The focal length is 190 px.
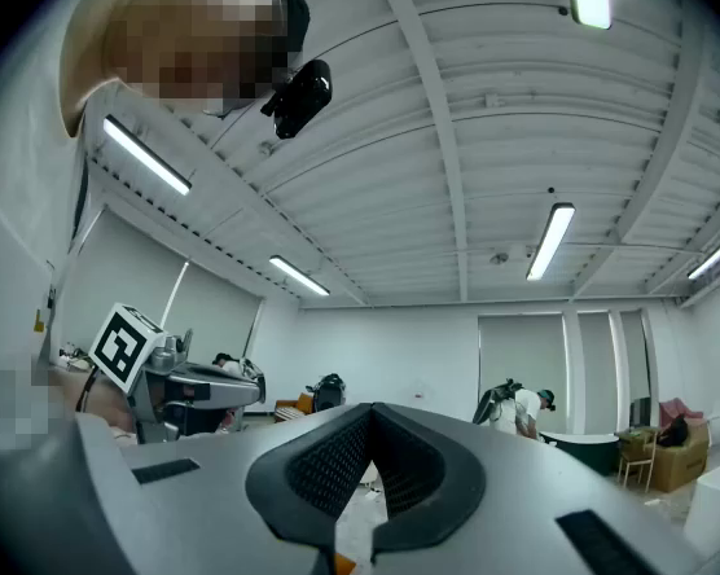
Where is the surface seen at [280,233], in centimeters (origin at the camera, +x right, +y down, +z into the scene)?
(-91.5, -62.1, 217.5)

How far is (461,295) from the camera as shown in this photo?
8.974ft

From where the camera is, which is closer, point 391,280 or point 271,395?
point 391,280

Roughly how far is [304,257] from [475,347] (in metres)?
2.890

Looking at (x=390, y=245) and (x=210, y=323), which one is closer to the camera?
(x=390, y=245)

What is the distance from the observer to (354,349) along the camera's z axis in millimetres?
3565

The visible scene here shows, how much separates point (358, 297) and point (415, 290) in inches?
39.69

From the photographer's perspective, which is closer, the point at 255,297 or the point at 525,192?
the point at 525,192

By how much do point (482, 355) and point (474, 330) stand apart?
1.372 ft

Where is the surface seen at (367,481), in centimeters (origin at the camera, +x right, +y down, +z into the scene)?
(2.6, 220.6, 163.7)

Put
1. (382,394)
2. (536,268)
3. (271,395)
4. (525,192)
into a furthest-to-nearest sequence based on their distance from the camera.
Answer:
(271,395), (382,394), (536,268), (525,192)

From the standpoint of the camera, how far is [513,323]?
259.1 centimetres

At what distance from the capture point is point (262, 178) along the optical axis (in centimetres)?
168.3

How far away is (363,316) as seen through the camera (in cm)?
380.6

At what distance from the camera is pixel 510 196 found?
52.24 inches

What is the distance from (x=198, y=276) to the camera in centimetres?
301.7

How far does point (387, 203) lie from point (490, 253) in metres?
1.375

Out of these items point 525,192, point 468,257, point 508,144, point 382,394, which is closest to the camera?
point 508,144

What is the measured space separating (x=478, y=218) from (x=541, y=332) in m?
2.312

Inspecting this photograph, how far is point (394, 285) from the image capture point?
10.662 feet

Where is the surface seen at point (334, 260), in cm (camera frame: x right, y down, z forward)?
(-37.3, -39.2, 288.0)

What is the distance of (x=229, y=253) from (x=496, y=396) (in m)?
4.343

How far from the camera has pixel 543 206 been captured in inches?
50.23
